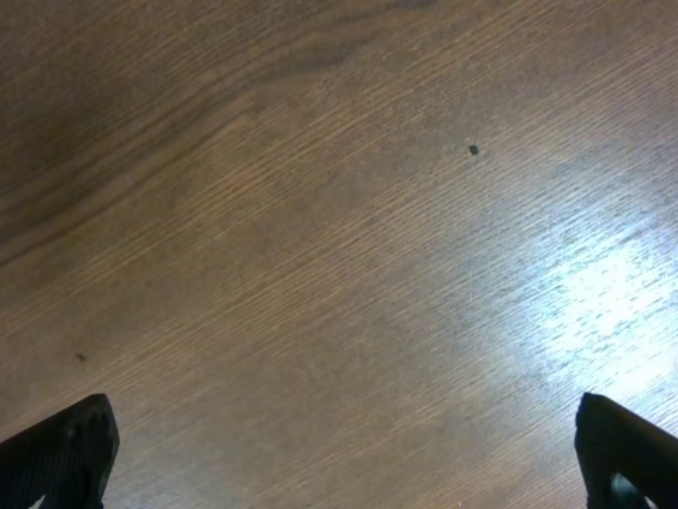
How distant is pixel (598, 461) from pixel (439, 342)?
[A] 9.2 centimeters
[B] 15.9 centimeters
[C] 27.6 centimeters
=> B
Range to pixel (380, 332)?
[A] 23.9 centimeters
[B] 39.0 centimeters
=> A
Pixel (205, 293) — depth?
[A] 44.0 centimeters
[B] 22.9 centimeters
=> B
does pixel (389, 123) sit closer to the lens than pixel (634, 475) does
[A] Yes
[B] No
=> B
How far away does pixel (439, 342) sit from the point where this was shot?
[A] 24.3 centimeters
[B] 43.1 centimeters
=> A
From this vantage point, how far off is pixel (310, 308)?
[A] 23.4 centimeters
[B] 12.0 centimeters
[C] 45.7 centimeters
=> A
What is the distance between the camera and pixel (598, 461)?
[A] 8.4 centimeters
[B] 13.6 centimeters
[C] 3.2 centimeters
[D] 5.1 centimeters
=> A
